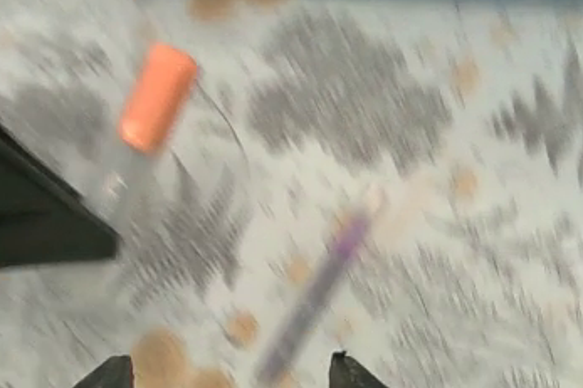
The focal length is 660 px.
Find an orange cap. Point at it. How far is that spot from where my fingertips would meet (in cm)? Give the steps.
Where the fingertips would meet: at (231, 373), depth ≈ 14.9 cm
Orange cap: at (153, 104), depth ≈ 27.8 cm
Forward = object depth − fingertip depth = 27.8 − 14.9 = 12.9 cm
Right of the fingertips ≈ -3.4 cm
Down from the fingertips ≈ -9.6 cm
Distance = √(forward² + right² + down²) = √(12.9² + (-3.4)² + (-9.6)²) = 16.4 cm
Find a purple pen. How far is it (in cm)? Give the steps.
Pixel: (346, 242)
Edges: (263, 385), (379, 192)
Apparent size = √((379 − 263)² + (385 − 192)²) = 225 px
True size ≈ 11.6 cm
Depth = focal length × true size / apparent size = 660 × 11.6 / 225 = 34.0 cm
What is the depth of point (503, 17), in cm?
33.1
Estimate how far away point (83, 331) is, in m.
0.410
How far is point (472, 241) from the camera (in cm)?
31.2
